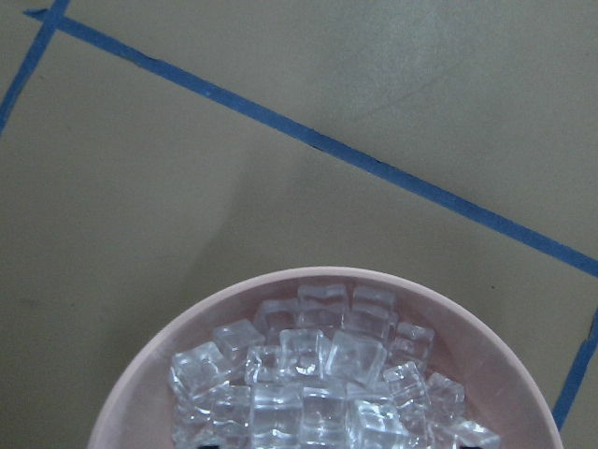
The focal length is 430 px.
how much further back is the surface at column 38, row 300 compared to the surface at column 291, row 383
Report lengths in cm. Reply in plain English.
The gap is 6.3cm.
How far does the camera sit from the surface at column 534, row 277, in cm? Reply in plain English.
27.9cm, roughly.
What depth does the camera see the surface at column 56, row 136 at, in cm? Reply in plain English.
Close to 27.9cm.
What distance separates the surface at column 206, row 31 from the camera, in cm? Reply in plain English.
Estimated at 28.2cm.
